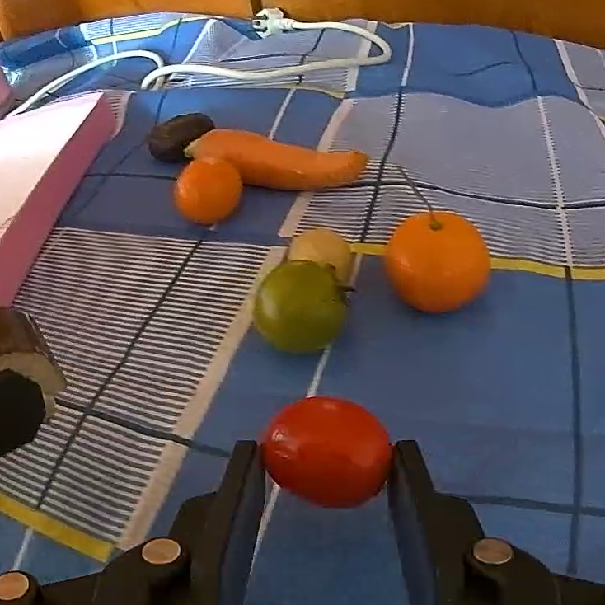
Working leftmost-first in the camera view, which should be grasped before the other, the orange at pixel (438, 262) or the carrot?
the carrot
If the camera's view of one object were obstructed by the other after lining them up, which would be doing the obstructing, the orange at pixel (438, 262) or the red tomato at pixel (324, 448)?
the red tomato
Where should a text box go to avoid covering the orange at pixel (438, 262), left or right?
left
